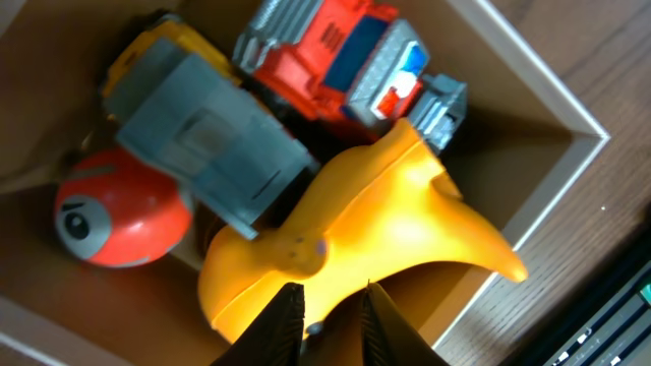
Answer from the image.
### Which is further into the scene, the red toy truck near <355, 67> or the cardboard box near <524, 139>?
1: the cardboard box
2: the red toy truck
1: the cardboard box

